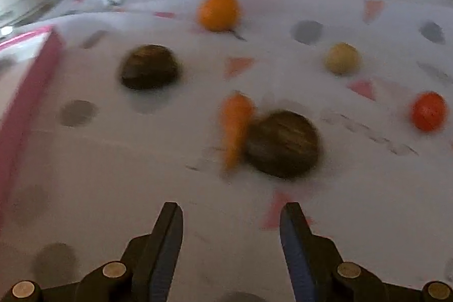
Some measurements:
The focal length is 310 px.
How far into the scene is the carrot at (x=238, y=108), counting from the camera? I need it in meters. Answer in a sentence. The carrot at (x=238, y=108) appears at a camera distance of 0.193 meters.
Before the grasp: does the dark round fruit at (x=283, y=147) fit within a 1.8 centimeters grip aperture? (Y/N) N
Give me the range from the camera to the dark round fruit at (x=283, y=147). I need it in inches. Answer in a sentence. The depth of the dark round fruit at (x=283, y=147) is 6.4 inches.
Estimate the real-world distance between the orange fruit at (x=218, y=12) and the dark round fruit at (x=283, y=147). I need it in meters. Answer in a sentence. A straight line from the orange fruit at (x=218, y=12) to the dark round fruit at (x=283, y=147) would be 0.164 meters long.
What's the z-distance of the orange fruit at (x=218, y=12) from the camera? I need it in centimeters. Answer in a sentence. The distance between the lens and the orange fruit at (x=218, y=12) is 27.3 centimeters.
